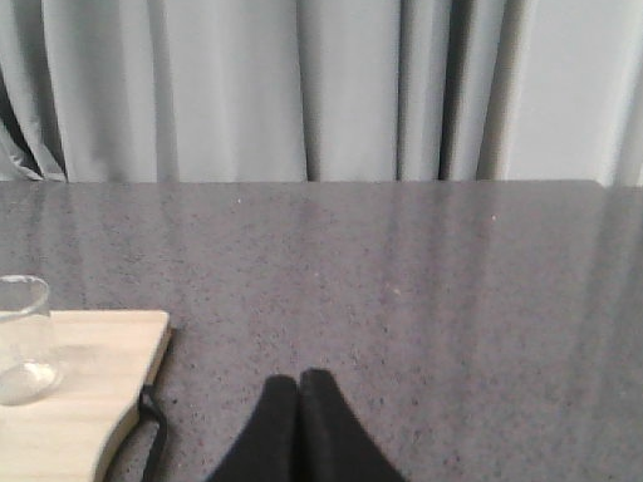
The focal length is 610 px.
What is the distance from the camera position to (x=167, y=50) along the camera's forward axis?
0.720 m

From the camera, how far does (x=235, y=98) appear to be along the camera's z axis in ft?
2.326

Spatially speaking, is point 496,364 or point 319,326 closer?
point 496,364

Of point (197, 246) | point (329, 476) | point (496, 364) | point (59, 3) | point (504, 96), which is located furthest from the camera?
point (504, 96)

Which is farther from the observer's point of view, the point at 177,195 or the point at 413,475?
the point at 177,195

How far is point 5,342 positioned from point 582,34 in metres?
0.647

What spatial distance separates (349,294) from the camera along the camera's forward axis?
19.81 inches

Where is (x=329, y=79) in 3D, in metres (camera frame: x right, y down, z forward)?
(0.009, -0.187, 0.719)

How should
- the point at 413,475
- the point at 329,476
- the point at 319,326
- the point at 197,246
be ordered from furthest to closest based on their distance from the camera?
the point at 197,246 → the point at 319,326 → the point at 413,475 → the point at 329,476

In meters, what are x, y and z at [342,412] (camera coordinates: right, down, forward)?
(0.003, 0.027, 0.097)

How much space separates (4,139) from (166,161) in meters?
0.183

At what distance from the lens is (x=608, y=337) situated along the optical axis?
0.449 m

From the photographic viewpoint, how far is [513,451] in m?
0.346

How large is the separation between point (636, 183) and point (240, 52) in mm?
490

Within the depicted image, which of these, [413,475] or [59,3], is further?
[59,3]

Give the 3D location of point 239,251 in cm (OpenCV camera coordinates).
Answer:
(-7.7, 1.0, 57.3)

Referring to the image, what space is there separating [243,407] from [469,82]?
0.499 meters

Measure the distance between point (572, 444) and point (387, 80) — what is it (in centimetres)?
46.9

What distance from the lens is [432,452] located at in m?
0.343

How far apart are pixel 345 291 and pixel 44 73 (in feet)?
1.476

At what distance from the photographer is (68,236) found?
602 mm

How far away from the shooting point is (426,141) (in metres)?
0.744

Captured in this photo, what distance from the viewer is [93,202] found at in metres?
0.682
